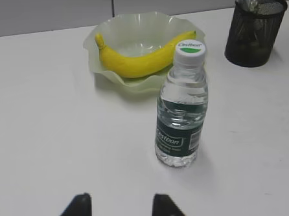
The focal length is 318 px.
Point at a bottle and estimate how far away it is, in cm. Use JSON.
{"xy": [181, 107], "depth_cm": 35.7}
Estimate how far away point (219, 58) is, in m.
0.597
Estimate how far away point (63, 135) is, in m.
0.483
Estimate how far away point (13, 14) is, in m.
0.663
